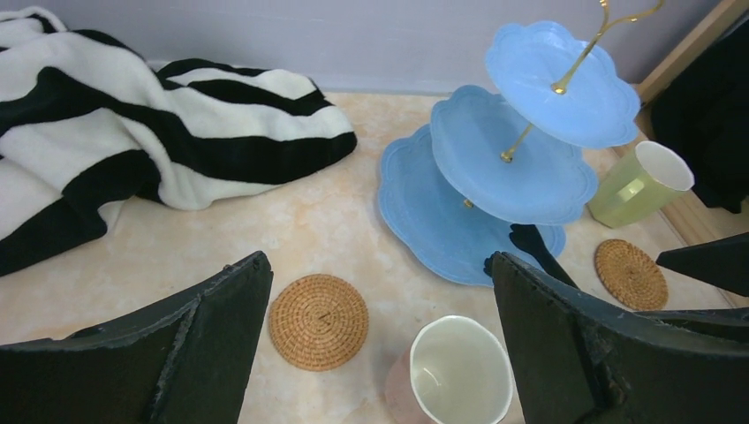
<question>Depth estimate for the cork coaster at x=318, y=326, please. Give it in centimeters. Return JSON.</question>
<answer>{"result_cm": 37.9}</answer>
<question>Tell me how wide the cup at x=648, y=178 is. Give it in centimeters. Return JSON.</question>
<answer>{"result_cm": 8.0}</answer>
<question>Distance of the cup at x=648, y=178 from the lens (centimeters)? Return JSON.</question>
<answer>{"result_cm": 47.2}</answer>
